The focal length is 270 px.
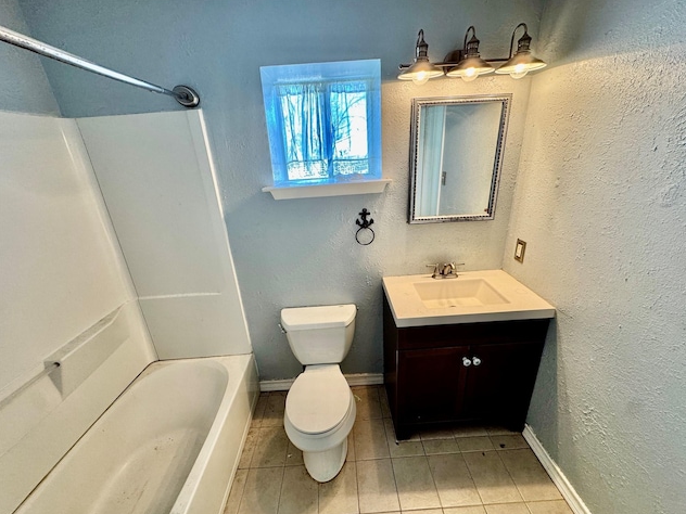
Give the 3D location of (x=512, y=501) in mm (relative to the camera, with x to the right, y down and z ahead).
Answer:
(777, 1121, 1247)

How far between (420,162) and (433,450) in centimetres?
156

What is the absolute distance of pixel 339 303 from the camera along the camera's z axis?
1.70 meters

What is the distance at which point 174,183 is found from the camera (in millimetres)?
1401

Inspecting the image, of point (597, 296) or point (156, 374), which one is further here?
point (156, 374)

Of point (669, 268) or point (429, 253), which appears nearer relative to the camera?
point (669, 268)

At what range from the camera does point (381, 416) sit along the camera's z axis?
66.4 inches

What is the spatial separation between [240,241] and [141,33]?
3.35 feet

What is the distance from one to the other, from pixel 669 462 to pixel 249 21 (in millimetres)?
2233

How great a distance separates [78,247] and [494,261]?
2.21 meters

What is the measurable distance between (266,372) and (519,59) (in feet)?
7.02

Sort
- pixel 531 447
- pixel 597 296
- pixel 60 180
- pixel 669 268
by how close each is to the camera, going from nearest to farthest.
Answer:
pixel 669 268 → pixel 597 296 → pixel 60 180 → pixel 531 447

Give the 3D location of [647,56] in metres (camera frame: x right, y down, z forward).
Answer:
(0.91, -0.60, 0.81)

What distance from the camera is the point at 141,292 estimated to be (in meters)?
1.58

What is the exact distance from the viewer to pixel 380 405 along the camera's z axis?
1.77 meters

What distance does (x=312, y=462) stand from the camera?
1343 mm

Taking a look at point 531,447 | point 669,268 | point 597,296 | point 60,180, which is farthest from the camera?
point 531,447

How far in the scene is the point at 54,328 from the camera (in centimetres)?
117

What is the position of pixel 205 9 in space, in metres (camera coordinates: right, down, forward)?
(-0.61, -1.09, 1.20)

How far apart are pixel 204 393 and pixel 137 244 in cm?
96

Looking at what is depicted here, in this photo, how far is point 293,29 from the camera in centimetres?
124

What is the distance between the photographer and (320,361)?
1.61 meters

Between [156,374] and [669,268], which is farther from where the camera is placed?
[156,374]
